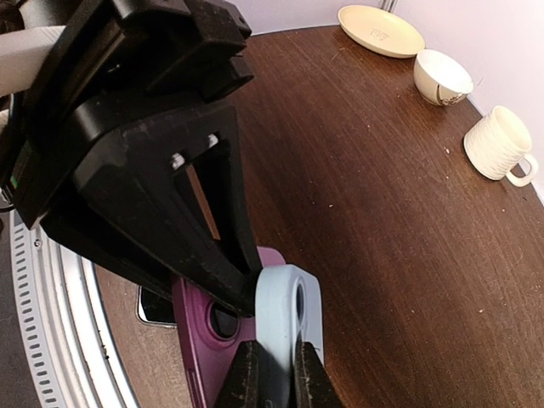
The surface at column 136, row 314 is how far from the camera?
(A) 153mm
(B) 774mm
(C) 451mm
(D) 263mm
Answer: (D)
The surface at column 397, row 145 is how far from the camera?
(A) 395mm
(B) 183mm
Answer: (A)
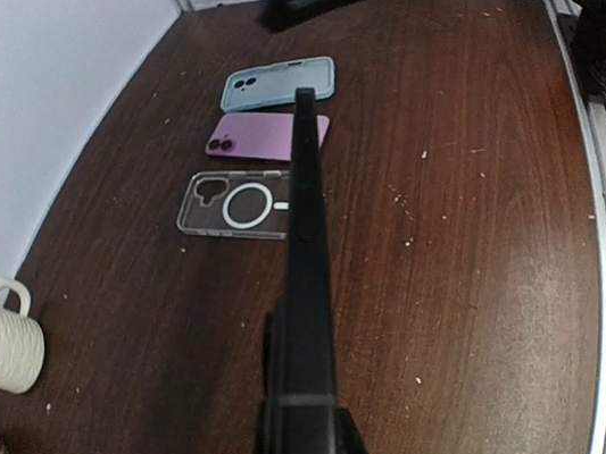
The surface at column 519, row 98 is how far from the camera?
(A) 385mm
(B) 793mm
Answer: (A)
The surface at column 515, row 383 is how far from the camera?
(A) 171mm
(B) 377mm
(C) 254mm
Answer: (C)
